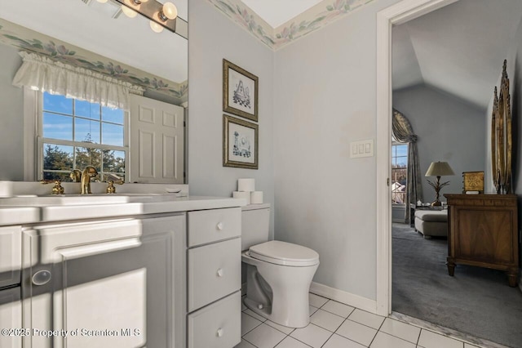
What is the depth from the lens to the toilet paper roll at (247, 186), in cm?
196.6
